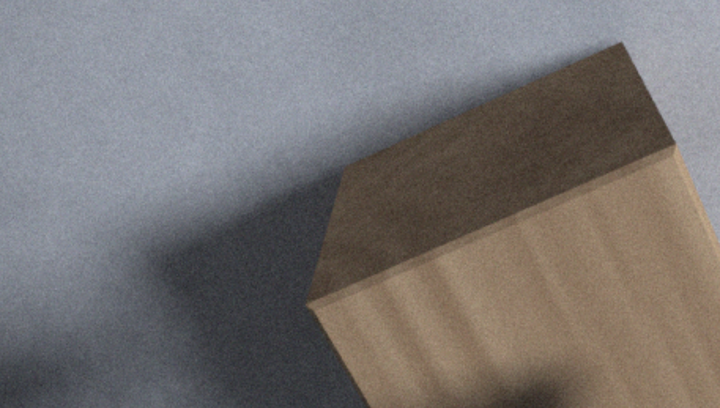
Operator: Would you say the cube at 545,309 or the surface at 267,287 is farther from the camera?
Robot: surface at 267,287
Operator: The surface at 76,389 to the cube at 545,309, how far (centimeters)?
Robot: 11.0
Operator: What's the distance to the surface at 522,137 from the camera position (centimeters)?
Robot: 16.3
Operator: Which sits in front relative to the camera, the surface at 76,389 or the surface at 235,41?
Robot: surface at 235,41
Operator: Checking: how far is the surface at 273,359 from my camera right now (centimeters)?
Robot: 21.3
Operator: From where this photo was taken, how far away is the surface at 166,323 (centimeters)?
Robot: 21.1
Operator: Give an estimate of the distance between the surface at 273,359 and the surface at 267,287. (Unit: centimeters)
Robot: 1.5
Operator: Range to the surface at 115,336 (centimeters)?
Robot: 21.3
